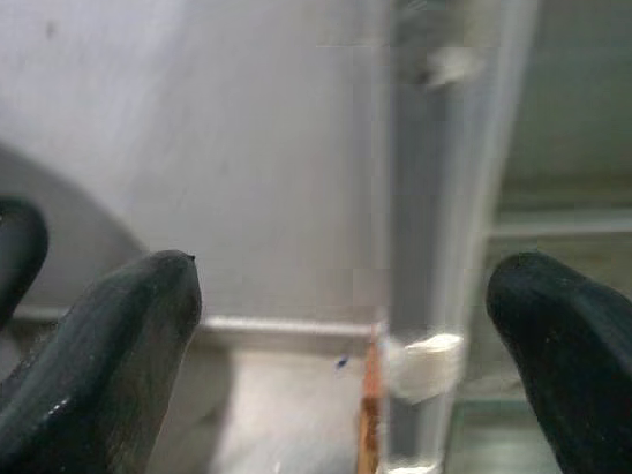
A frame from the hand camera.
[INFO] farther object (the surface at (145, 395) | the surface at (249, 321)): the surface at (249, 321)
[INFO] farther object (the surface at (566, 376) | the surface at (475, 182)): the surface at (475, 182)
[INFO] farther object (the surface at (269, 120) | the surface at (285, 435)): the surface at (285, 435)
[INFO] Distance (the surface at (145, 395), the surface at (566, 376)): 7 centimeters
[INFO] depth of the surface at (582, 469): 7 centimeters
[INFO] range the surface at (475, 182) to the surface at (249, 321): 83 centimeters
